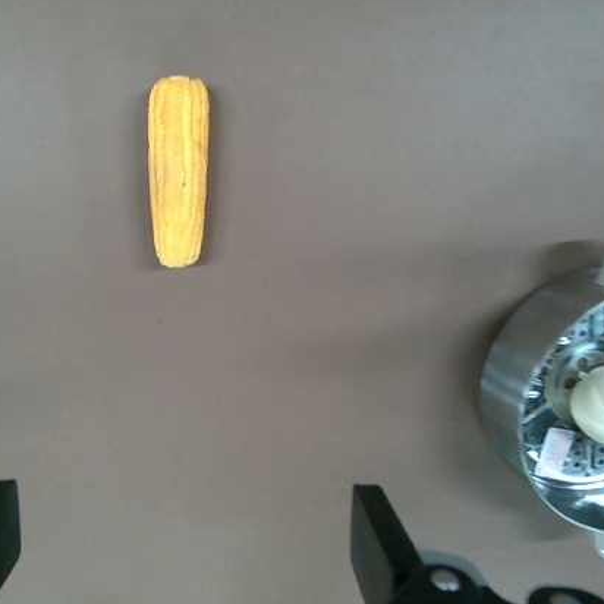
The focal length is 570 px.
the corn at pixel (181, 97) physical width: 4.5 cm.
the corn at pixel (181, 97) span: 15.1 cm.
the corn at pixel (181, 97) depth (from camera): 44.3 cm.
